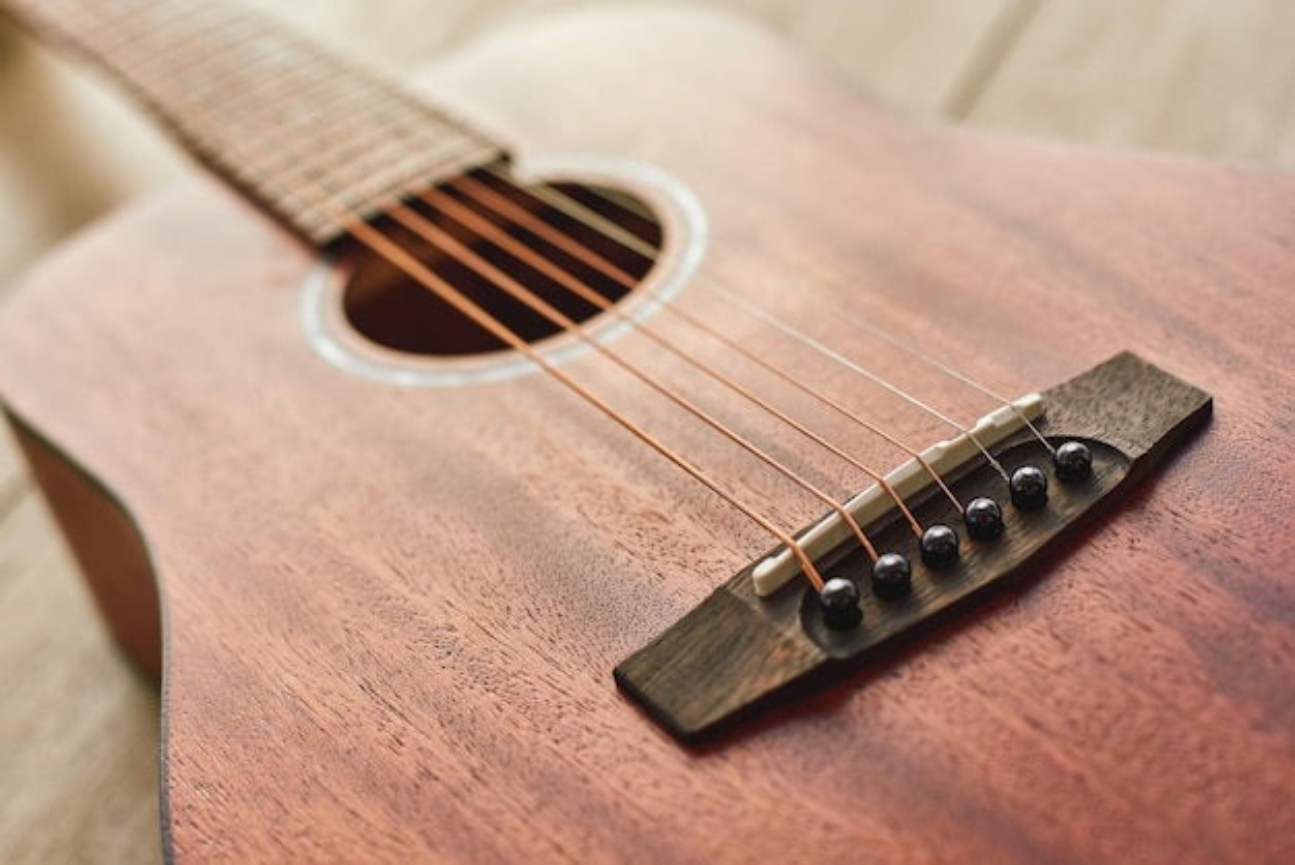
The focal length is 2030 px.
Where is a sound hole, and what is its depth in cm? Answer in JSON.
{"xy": [480, 230], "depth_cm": 56.5}
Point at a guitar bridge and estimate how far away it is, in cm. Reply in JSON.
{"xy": [789, 609], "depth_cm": 42.6}
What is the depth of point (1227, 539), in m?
0.421
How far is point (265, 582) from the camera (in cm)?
46.4
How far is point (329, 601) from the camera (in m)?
0.455
